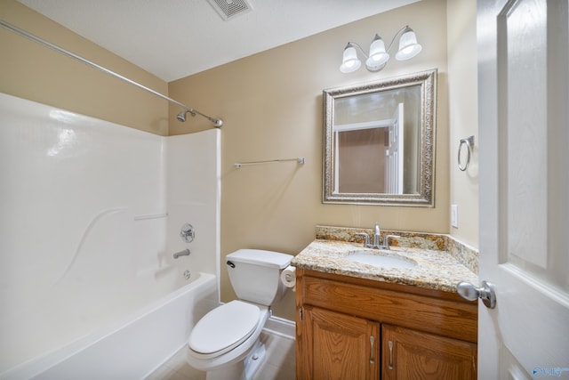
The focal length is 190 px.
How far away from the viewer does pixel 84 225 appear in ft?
4.69

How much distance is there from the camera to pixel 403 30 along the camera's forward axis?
3.63ft

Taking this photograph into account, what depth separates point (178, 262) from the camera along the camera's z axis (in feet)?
6.23

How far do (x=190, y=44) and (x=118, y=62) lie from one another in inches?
28.3

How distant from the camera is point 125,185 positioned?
1677 millimetres

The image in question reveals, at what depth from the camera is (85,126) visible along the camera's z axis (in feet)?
4.73

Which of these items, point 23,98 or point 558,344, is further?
point 23,98

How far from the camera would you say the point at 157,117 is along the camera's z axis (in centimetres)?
200

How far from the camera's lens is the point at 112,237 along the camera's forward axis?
5.16 feet

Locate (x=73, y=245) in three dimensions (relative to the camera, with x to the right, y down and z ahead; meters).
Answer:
(-1.52, 0.40, 1.37)

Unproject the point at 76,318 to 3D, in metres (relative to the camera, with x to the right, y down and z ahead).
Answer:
(-1.47, 0.91, 1.35)

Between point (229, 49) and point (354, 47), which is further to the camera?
point (229, 49)

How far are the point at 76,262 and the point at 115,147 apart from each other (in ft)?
3.01

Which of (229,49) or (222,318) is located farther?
(229,49)

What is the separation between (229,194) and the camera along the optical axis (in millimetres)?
1718

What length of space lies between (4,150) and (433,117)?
255 centimetres

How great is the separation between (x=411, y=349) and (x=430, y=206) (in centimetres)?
76

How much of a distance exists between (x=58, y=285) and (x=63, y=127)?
108cm

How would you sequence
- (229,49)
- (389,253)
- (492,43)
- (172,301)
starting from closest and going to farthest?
(492,43), (389,253), (172,301), (229,49)

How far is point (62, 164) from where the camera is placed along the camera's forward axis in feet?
4.36

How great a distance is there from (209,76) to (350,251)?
1.96 meters

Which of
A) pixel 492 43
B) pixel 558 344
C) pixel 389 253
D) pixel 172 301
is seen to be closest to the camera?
pixel 558 344

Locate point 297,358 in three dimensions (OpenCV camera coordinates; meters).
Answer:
(0.06, 0.85, 0.96)
